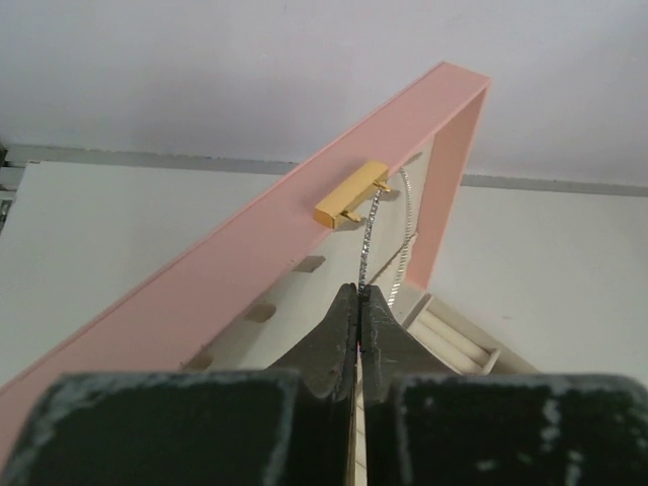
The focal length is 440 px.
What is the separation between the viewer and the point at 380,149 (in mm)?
161

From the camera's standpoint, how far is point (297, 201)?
141 mm

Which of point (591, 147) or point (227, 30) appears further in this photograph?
point (591, 147)

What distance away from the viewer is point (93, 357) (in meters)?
0.105

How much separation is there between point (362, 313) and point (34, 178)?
1.390 feet

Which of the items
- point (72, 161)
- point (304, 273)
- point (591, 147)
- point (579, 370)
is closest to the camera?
point (304, 273)

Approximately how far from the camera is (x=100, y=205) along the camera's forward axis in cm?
42.0

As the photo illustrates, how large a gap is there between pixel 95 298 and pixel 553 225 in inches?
19.37

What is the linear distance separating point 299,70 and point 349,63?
0.048 meters

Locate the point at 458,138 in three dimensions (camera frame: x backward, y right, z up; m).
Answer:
(-0.231, 0.073, 0.057)

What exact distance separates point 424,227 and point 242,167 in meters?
0.264

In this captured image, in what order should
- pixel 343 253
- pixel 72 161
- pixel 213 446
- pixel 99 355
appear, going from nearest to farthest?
pixel 213 446 < pixel 99 355 < pixel 343 253 < pixel 72 161

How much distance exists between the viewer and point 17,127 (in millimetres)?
438

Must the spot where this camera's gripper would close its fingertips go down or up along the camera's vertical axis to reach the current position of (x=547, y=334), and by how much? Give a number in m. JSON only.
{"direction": "down", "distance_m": 0.074}

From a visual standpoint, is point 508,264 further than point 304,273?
Yes

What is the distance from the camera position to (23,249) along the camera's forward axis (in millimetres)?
383

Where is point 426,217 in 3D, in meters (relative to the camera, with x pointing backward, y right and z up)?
(-0.281, 0.068, 0.017)

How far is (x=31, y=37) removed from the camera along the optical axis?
0.369 metres

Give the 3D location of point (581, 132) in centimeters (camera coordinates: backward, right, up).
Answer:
(-50.7, 31.9, 13.7)

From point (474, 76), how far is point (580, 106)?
1.170ft

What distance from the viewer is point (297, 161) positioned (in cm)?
50.2

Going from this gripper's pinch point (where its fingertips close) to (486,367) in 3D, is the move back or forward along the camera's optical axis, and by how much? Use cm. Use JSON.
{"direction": "forward", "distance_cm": 15.4}

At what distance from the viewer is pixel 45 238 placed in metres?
0.392

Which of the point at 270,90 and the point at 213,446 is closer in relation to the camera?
the point at 213,446

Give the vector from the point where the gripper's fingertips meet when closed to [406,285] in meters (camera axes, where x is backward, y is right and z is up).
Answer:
(-0.176, 0.050, -0.013)

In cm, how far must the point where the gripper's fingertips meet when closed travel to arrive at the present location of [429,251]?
16.5

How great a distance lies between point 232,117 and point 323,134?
0.095 m
